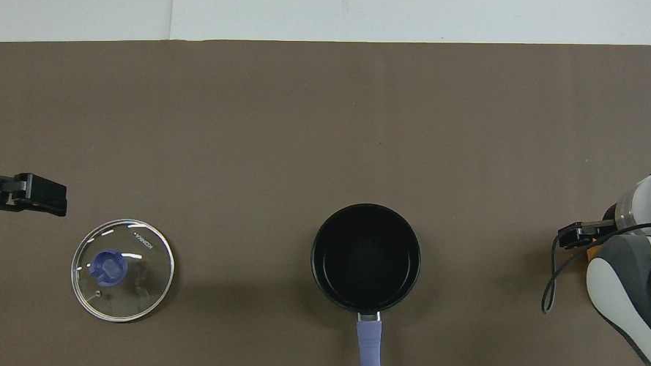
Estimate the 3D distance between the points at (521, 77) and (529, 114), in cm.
7.0
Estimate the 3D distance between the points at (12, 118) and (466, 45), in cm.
83.4
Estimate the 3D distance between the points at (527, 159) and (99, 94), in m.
0.785
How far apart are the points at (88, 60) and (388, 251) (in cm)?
65.6
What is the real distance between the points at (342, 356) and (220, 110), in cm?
48.8
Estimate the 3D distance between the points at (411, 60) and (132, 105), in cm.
51.1
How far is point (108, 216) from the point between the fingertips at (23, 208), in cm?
27.3
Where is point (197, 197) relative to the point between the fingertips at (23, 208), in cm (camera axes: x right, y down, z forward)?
10.8, -3.5, 28.0
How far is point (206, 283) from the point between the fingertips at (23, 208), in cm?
31.0
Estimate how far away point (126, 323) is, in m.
0.849
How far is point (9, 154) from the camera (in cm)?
89.4
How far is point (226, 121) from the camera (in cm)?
90.1
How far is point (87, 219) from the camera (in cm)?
87.7
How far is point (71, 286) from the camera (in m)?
0.855
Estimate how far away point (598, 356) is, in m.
0.855
